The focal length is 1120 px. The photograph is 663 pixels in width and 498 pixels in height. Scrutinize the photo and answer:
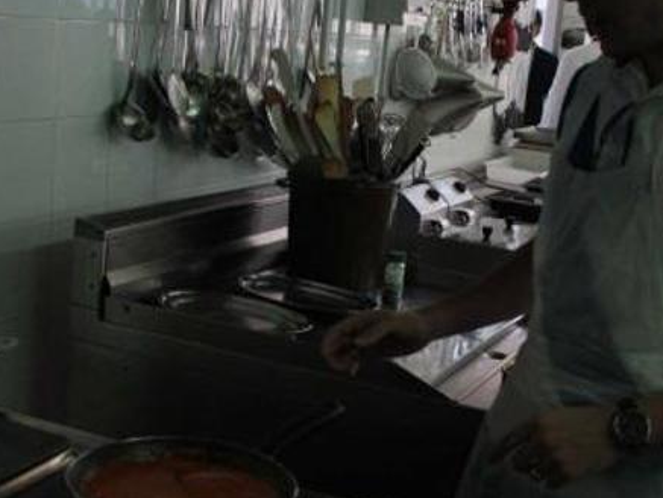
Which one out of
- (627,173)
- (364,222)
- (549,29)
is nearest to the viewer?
(627,173)

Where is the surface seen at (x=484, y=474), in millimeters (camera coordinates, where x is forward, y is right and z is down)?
(1142, 157, 231)

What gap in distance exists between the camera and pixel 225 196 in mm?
1896

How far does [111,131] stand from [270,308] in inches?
14.1

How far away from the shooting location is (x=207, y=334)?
151 centimetres

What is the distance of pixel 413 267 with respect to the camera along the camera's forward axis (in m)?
2.06

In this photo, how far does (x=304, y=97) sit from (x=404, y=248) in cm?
34

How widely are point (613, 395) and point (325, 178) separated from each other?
2.66 ft

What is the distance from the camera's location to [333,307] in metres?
1.70

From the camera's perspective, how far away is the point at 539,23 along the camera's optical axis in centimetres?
375

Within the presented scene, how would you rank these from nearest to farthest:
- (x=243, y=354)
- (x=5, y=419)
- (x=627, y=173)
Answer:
(x=627, y=173) < (x=5, y=419) < (x=243, y=354)

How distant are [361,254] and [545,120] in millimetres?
2429

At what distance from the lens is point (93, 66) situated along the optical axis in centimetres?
161

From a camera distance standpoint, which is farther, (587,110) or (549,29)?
(549,29)

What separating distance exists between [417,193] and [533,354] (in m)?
1.34

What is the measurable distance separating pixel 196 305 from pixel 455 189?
116 cm

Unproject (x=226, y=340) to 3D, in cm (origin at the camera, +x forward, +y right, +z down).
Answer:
(150, -14, 12)

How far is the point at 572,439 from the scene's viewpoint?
0.89 metres

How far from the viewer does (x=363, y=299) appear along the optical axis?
1748 millimetres

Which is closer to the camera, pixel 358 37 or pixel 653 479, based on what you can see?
pixel 653 479

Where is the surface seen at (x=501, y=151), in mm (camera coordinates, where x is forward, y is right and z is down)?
(3667, 556, -320)

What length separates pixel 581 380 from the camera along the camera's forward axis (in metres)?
1.05

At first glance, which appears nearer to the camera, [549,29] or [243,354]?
[243,354]
